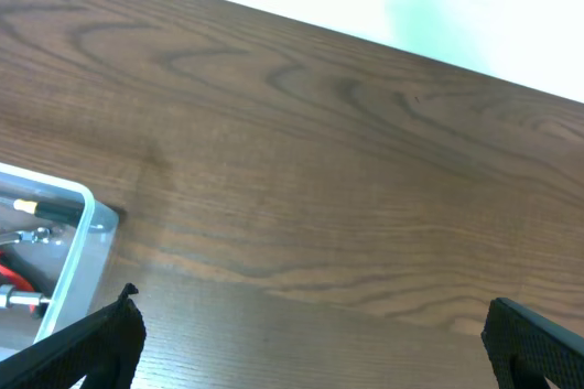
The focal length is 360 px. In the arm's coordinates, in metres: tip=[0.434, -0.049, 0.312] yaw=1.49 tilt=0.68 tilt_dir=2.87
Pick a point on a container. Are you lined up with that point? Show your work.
Container: at (67, 260)
Going straight down, the gripper lands at: (269, 294)
Gap right in the picture ≈ -0.173 m
Gap up in the picture ≈ 0.029 m
Picture right, in the arm's axes = (cos(yaw), sin(yaw)) = (cos(1.49), sin(1.49)) = (0.081, 0.997)
Picture up, in the arm's axes = (-sin(yaw), cos(yaw)) = (-0.997, 0.081)
Move = gap right × picture right + gap up × picture up = -0.173 × (0.081, 0.997) + 0.029 × (-0.997, 0.081) = (-0.043, -0.170) m
New position = tip + move = (0.434, -0.049) + (-0.043, -0.170) = (0.391, -0.219) m
Distance to move = √((-0.043)² + (-0.170)²) = 0.175 m
Lined up (within 0.02 m)? 0.175 ≥ 0.02, so no
